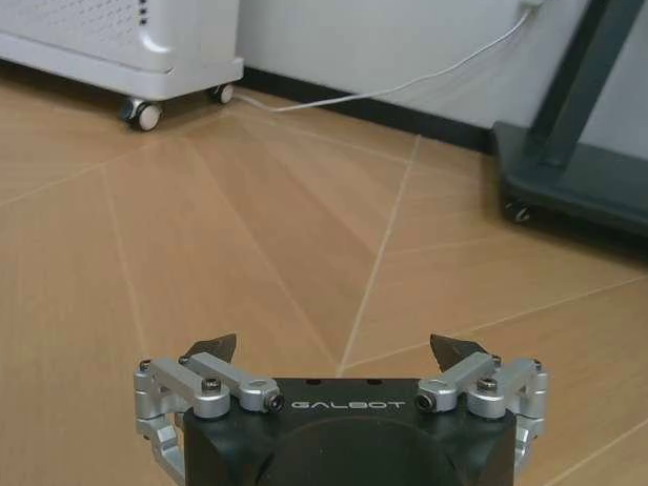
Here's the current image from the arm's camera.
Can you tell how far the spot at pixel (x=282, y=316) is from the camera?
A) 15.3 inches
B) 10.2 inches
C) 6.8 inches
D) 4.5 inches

A)

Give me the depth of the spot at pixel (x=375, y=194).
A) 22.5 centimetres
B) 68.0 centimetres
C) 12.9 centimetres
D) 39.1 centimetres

B)

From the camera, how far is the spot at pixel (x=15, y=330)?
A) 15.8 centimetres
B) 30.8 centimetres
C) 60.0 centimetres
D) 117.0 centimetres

B)

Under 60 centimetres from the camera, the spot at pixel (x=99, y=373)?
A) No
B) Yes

B)

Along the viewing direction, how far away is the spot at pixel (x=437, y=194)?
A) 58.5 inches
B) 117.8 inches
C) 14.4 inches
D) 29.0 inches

D)

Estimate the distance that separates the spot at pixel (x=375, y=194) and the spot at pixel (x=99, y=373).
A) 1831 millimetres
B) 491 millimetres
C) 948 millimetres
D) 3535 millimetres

B)

